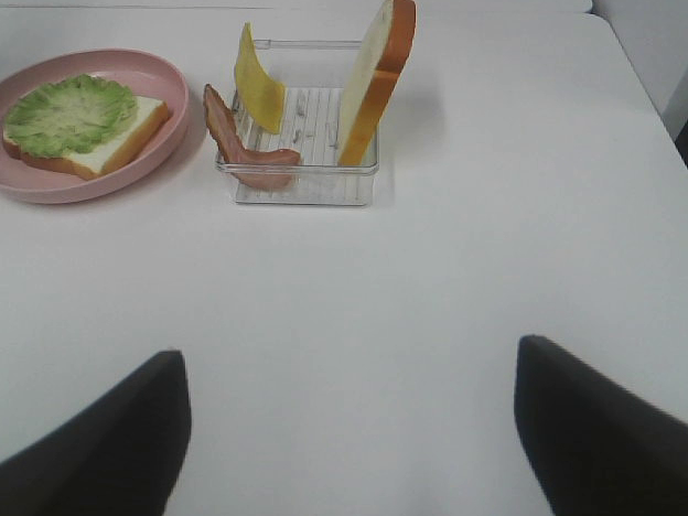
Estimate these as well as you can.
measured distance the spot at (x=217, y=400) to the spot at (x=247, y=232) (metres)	0.146
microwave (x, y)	Not in the image
